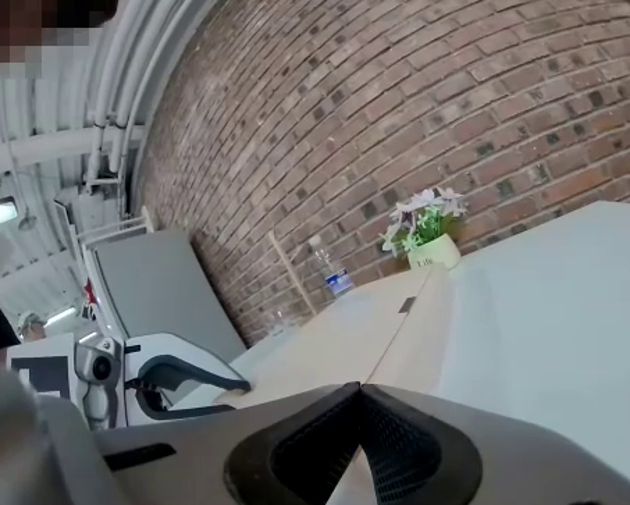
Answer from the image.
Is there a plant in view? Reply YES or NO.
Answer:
YES
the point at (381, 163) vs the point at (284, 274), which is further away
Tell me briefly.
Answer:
I think the point at (284, 274).
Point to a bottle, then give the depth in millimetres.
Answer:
(330, 281), 552 mm
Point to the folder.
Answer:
The camera can't see the folder from here.
